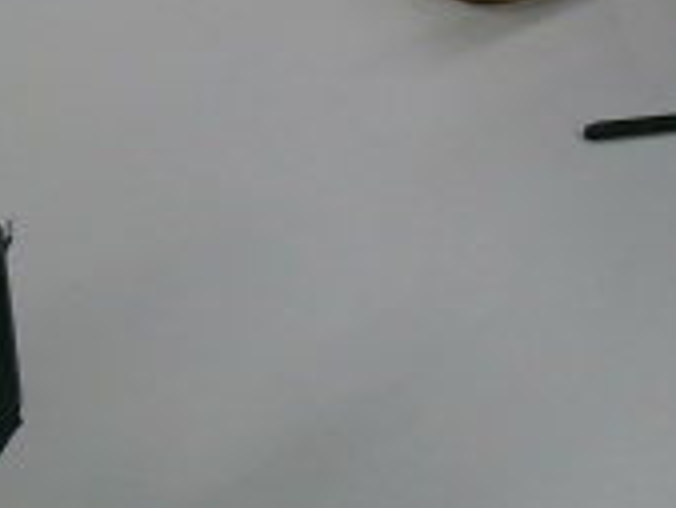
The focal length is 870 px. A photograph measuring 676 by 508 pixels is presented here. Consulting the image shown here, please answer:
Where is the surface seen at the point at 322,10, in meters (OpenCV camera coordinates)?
(-0.006, -0.093, 0.327)

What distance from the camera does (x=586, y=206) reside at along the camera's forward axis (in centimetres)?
26.8

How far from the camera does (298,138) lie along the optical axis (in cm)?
27.5

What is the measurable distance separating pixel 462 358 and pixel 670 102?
5.80 inches

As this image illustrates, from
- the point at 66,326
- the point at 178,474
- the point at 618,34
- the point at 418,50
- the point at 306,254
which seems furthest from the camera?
the point at 618,34

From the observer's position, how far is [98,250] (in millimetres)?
234

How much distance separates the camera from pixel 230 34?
310 mm

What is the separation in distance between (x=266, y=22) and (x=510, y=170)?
4.28 inches

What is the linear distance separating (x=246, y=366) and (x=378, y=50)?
14.6 cm

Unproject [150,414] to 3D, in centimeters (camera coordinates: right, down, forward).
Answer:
(-4.4, 3.7, 20.3)

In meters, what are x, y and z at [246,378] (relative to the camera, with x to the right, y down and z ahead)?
(-0.023, 0.030, 0.212)

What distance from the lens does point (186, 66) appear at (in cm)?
29.3

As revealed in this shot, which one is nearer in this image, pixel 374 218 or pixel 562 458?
pixel 562 458

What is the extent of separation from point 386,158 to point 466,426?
9.6cm

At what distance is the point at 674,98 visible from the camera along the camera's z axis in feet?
1.027

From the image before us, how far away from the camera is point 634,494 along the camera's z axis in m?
0.204

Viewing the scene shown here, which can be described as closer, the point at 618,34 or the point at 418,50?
the point at 418,50

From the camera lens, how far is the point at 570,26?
33.9 cm

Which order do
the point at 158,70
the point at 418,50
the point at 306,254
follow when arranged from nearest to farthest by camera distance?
the point at 306,254
the point at 158,70
the point at 418,50

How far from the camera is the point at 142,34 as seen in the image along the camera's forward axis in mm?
304

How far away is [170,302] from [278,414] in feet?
0.141

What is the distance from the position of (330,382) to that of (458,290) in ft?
0.157

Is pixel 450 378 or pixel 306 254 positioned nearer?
pixel 450 378
